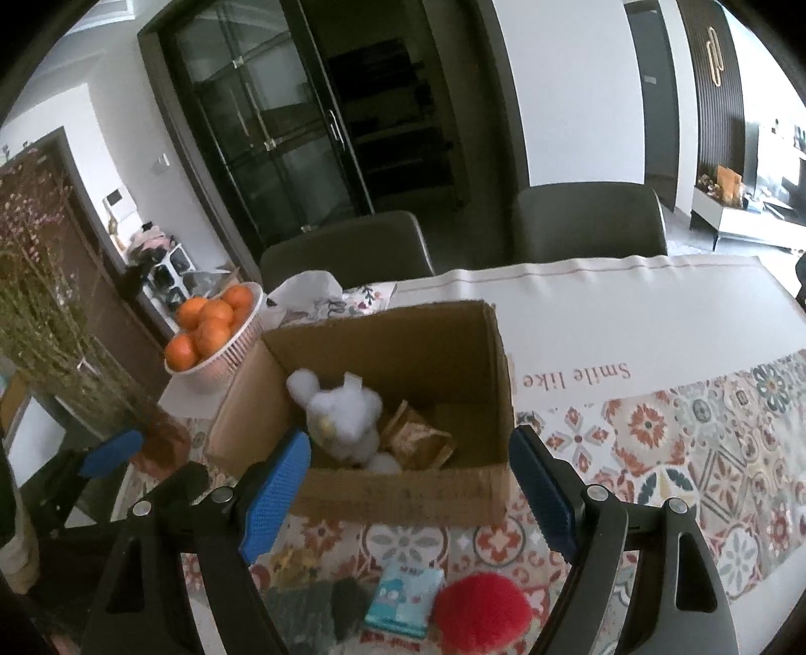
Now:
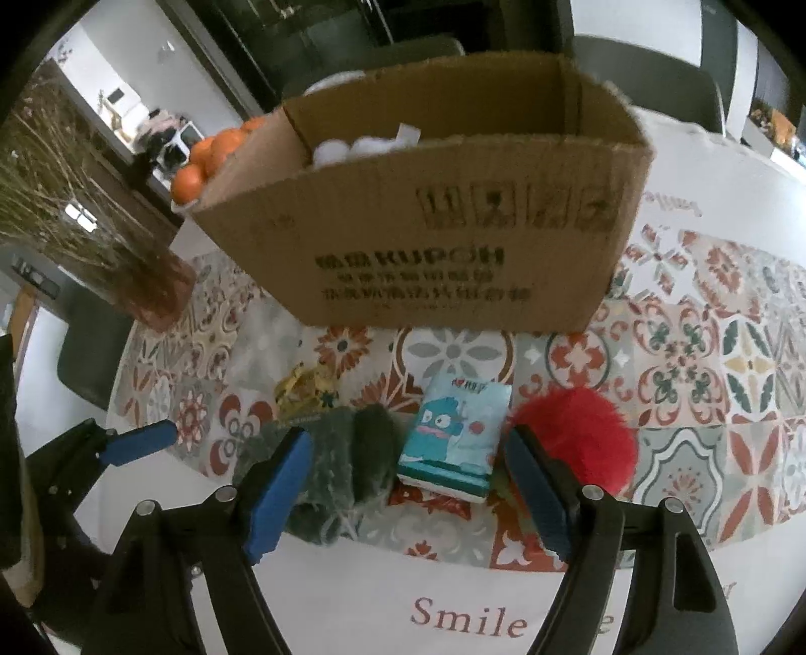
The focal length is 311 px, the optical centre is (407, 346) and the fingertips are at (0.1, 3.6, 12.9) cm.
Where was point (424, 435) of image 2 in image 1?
[381, 604]
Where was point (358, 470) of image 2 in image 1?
[338, 623]
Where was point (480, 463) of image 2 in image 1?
[419, 621]
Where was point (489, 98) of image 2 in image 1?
[425, 344]
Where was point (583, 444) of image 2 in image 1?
[483, 617]
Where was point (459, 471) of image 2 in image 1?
[406, 626]
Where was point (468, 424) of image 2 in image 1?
[410, 597]
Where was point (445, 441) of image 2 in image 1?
[394, 607]
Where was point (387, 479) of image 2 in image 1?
[358, 629]
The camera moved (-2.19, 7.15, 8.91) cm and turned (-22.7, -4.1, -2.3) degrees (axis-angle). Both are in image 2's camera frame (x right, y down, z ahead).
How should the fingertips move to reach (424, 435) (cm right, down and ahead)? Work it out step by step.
Same point in image 1: (381, 604)
Lens distortion: too large to triangulate
Depth ≈ 16.9 cm
Right of the camera ≈ 1.0 cm
Down from the camera ≈ 5.0 cm
From the fingertips = (right, down, depth) - fingertips = (1.0, 5.0, 16.9) - (0.1, 3.6, 12.9) = (0.9, 1.4, 4.0) cm
Would closing now pinch that exact spot? no
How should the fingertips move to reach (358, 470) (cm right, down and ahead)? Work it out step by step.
Same point in image 1: (338, 623)
Lens distortion: too large to triangulate
Depth ≈ 16.6 cm
Right of the camera ≈ -2.8 cm
Down from the camera ≈ 7.1 cm
From the fingertips = (right, down, depth) - fingertips = (-2.8, 7.1, 16.6) - (0.1, 3.6, 12.9) = (-2.9, 3.5, 3.7) cm
Would closing now pinch that exact spot? no
